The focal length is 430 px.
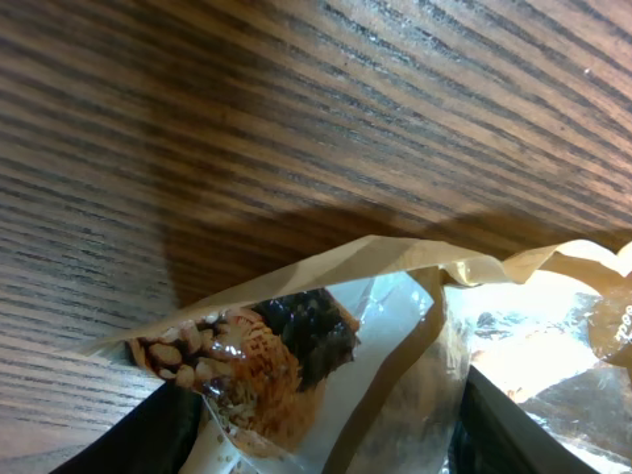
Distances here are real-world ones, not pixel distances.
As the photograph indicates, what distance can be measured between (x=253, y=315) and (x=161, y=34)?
0.159 ft

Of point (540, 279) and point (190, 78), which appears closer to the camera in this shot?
point (190, 78)

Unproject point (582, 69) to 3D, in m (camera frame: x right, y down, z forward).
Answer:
(0.046, -0.029, 0.073)

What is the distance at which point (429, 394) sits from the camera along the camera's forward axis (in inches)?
2.98

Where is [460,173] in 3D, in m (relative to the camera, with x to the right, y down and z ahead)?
(0.027, -0.012, 0.080)

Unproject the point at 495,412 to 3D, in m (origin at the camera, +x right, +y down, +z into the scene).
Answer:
(0.029, 0.028, 0.068)

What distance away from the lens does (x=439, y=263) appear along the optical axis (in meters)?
0.078

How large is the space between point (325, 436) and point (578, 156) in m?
0.071

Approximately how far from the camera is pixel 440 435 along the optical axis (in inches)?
2.99

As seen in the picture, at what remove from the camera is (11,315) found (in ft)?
0.267

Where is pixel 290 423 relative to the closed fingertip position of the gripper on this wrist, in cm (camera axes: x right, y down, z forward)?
(-0.4, -0.1, -1.9)

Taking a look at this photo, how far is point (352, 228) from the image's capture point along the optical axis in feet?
0.271

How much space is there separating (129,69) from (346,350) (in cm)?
5.8

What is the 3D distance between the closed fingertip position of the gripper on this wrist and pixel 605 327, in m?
0.068

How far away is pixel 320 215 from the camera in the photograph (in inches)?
3.16

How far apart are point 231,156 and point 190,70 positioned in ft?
0.048

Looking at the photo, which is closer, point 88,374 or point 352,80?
point 352,80

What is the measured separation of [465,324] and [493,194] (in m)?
0.026

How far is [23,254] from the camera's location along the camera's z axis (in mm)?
76

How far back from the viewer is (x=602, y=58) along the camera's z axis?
0.073 metres

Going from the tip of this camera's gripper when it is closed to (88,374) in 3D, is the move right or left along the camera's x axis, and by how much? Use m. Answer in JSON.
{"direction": "left", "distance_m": 0.048}

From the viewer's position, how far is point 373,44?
0.068 metres

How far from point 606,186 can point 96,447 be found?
0.334ft
